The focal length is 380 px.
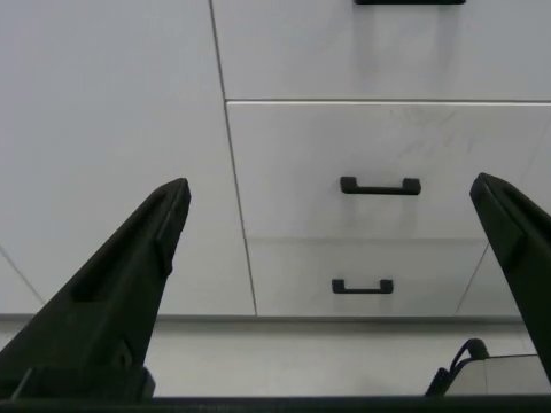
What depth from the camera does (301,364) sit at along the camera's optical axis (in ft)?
2.387

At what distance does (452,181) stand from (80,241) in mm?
552

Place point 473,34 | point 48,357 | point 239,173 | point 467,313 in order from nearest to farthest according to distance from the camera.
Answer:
point 48,357, point 473,34, point 239,173, point 467,313

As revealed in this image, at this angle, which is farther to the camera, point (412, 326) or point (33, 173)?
point (412, 326)

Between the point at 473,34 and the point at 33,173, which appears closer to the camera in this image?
the point at 473,34

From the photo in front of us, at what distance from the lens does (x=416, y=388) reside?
0.679m

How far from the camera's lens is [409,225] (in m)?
0.525

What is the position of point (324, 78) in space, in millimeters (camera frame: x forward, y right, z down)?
(398, 51, -136)

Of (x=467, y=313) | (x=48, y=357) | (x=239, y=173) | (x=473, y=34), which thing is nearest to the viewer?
(x=48, y=357)

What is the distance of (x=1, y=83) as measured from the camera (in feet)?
1.418

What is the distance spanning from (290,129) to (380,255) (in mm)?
257

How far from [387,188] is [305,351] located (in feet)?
1.394

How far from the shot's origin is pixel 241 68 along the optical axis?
1.306ft

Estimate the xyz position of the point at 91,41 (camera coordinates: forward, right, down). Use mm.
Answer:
(392, -185, -166)

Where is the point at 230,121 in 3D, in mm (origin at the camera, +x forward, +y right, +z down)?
(440, -53, -99)

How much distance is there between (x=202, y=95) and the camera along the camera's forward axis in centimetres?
42.2

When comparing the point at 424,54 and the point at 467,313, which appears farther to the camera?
the point at 467,313

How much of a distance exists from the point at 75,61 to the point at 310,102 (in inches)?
9.86

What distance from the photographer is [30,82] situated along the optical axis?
42.8cm

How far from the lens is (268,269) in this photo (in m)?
0.610

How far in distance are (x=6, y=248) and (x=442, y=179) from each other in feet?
2.192

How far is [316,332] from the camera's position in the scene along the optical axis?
0.768 meters

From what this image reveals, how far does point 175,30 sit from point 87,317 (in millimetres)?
364
